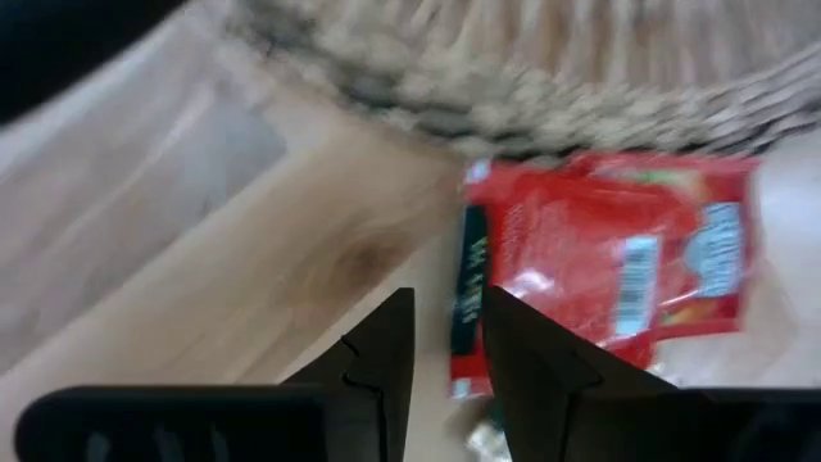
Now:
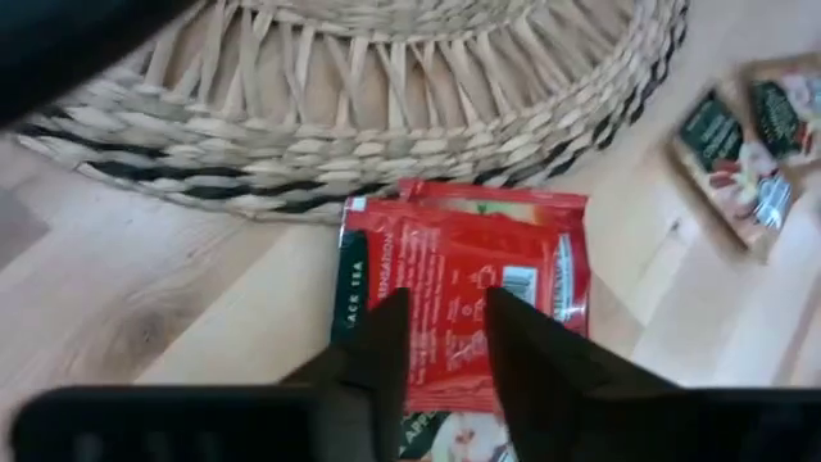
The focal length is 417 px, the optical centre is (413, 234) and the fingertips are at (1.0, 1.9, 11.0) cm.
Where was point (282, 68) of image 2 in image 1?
[510, 8]
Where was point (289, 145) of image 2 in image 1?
[513, 91]
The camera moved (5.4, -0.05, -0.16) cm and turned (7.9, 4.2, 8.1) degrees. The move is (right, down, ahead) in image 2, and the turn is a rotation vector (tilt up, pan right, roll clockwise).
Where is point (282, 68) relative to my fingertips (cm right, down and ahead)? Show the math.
In image 1: (510, 8)
Lens distortion: small
Without the rotation = (510, 8) rotated by (-7.9, -4.2, -8.1) degrees = (447, 71)
Parallax in x = 447 - 282 = 165 px
Pixels from centre = 447 - 413 = 34 px
Depth = (focal length * move right - pixels from centre * move ahead) / parallax = (417 * 5.4 - 34 * (-0.16)) / 165 = (2251.8 - (-5.44)) / 165 = 2257.24 / 165 = 13.7 cm
Right of the camera = (x - centre x) * depth / focal length = (282 - 413) * 13.7 / 417 = -4.3 cm
Down from the camera = (y - centre y) * depth / focal length = (68 - 234) * 13.7 / 417 = -5.5 cm
Offset = (right, down, depth) - fingertips = (-4.3, -5.5, 13.7) - (1.0, 1.9, 11.0) = (-5.3, -7.4, 2.7) cm
Would the fingertips close on that exact spot? no
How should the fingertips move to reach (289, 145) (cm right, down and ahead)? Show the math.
In image 1: (513, 91)
Lens distortion: small
Without the rotation = (513, 91) rotated by (-7.9, -4.2, -8.1) degrees = (462, 144)
Parallax in x = 462 - 289 = 173 px
Pixels from centre = 462 - 413 = 49 px
Depth = (focal length * move right - pixels from centre * move ahead) / parallax = (417 * 5.4 - 49 * (-0.16)) / 173 = (2251.8 - (-7.84)) / 173 = 2259.64 / 173 = 13.1 cm
Right of the camera = (x - centre x) * depth / focal length = (289 - 413) * 13.1 / 417 = -3.9 cm
Down from the camera = (y - centre y) * depth / focal length = (145 - 234) * 13.1 / 417 = -2.8 cm
Offset = (right, down, depth) - fingertips = (-3.9, -2.8, 13.1) - (1.0, 1.9, 11.0) = (-4.9, -4.7, 2.1) cm
Would the fingertips close on that exact spot? no
